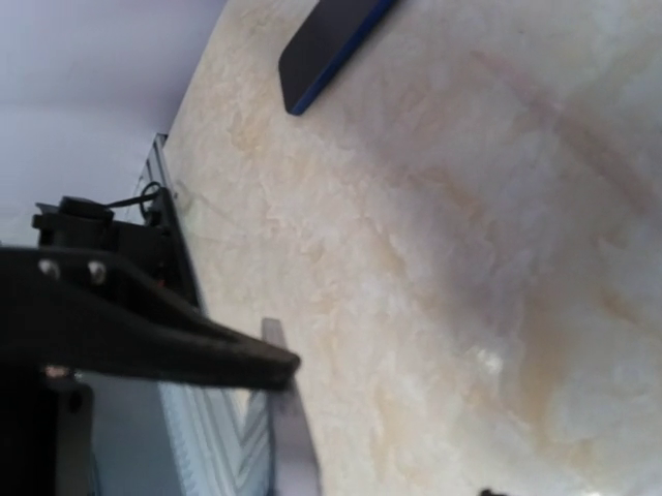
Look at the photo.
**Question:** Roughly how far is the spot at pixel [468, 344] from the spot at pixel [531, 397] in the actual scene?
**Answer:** Roughly 4.0 cm

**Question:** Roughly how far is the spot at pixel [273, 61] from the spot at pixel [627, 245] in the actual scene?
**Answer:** Roughly 34.7 cm

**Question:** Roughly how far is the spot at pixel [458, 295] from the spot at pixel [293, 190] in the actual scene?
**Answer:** Roughly 17.3 cm

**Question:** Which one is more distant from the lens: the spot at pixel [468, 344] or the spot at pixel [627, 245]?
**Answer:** The spot at pixel [468, 344]

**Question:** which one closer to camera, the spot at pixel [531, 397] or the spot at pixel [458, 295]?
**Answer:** The spot at pixel [531, 397]

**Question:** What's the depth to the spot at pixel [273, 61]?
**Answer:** Roughly 44.2 cm

